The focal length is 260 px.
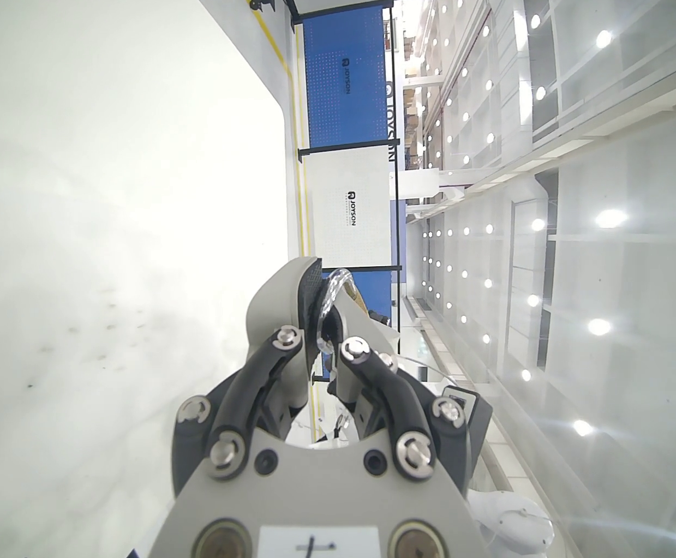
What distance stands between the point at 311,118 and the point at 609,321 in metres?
5.67

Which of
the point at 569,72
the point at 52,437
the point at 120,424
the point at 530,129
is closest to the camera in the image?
the point at 52,437

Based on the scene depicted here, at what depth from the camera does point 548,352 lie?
17.725ft

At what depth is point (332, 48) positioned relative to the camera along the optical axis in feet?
9.40

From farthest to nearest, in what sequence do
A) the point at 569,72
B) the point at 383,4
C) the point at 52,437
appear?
the point at 569,72, the point at 383,4, the point at 52,437

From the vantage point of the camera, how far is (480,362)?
7.20 meters

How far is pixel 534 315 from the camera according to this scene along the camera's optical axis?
5.88m

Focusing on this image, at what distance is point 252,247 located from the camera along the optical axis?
0.47m

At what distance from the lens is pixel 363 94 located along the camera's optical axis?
2904 mm

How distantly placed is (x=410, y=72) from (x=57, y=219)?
9.87 meters

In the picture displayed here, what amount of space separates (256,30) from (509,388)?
312.05 inches

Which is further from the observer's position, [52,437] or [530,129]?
[530,129]

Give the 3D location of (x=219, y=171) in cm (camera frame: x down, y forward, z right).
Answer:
(-15.2, 35.9, -16.8)

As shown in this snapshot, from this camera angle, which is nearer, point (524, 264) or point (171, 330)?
point (171, 330)

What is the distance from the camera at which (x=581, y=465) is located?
4302 millimetres

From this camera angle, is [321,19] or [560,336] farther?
[560,336]

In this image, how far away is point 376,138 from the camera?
296.6cm

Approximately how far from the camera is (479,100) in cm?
664.4

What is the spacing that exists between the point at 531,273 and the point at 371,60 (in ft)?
18.55

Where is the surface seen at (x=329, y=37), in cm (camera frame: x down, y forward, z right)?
(-272.5, 284.5, -9.5)

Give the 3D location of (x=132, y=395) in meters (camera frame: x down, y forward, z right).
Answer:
(0.109, 0.225, -0.192)

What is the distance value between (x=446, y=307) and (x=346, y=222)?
6622 millimetres

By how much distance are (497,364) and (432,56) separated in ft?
28.94
